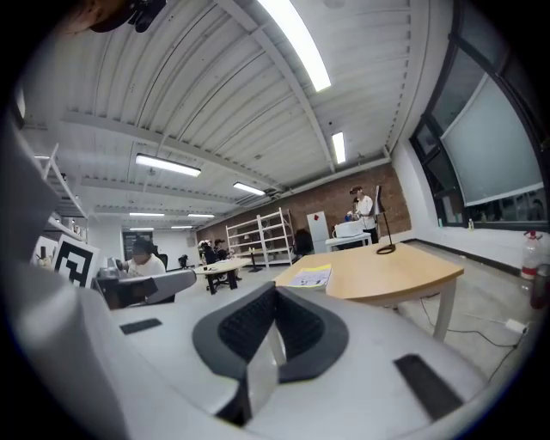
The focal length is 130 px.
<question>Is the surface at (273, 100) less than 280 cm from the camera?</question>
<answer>yep</answer>
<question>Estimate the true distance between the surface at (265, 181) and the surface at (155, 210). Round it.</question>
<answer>About 434 cm, straight-line.</answer>
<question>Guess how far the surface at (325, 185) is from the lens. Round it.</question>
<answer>The surface at (325, 185) sits about 419 cm away.</answer>
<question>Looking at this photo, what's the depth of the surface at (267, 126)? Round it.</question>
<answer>The camera is 195 cm from the surface at (267, 126).</answer>
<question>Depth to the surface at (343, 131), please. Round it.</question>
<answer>Around 225 cm.</answer>
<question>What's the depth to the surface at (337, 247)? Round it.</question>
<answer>The camera is 358 cm from the surface at (337, 247).</answer>
